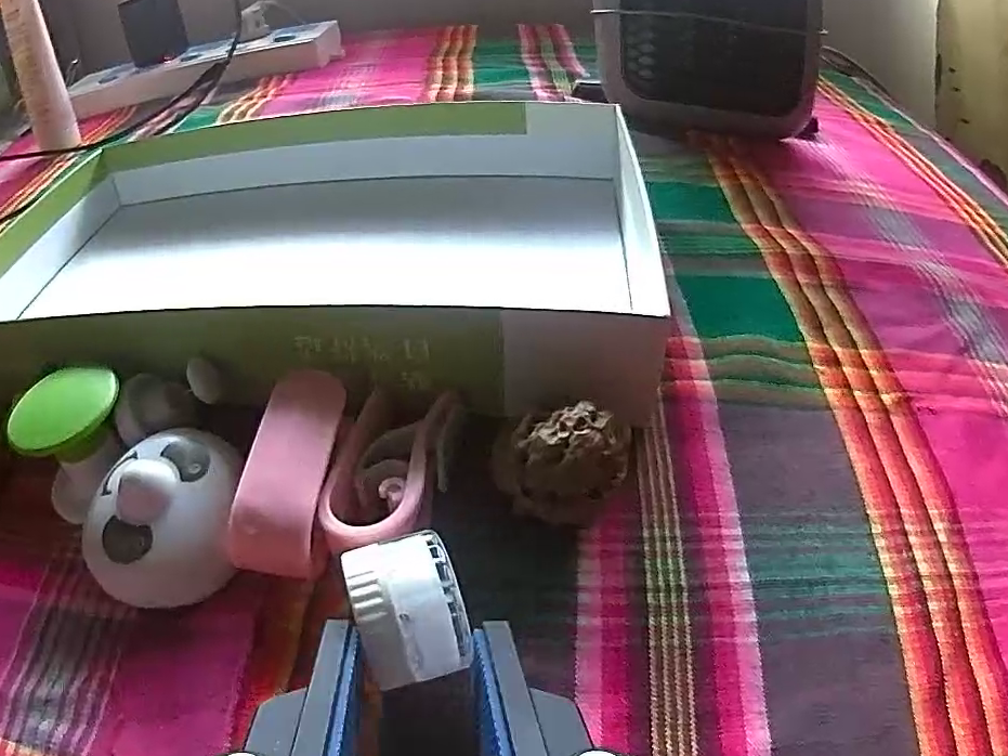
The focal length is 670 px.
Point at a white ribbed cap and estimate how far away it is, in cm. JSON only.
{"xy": [407, 608], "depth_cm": 11.3}
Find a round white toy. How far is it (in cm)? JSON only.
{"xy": [160, 530], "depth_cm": 13.9}
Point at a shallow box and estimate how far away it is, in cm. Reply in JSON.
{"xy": [221, 354], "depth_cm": 16.5}
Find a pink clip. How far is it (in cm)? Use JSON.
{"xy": [287, 476], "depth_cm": 13.9}
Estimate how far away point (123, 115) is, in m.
0.447
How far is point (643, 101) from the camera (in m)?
0.283
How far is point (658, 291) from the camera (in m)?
0.144
